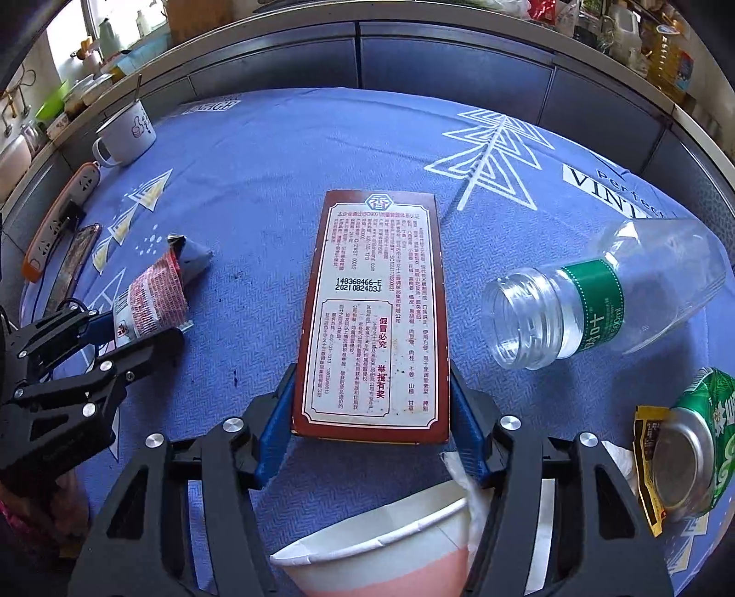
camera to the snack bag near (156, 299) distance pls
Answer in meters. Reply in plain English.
Seen from the camera, the snack bag near (156, 299) lies at a depth of 0.12 meters.
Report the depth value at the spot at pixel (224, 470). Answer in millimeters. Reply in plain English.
The spot at pixel (224, 470) appears at a camera distance of 56 millimeters.
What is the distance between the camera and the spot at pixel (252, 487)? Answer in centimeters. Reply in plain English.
The estimated depth of the spot at pixel (252, 487) from the camera is 6 centimeters.
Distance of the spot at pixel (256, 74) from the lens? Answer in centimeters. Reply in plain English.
The distance from the camera to the spot at pixel (256, 74) is 41 centimeters.
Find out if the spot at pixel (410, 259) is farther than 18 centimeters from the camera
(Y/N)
N.
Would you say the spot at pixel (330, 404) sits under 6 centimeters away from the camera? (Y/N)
N.
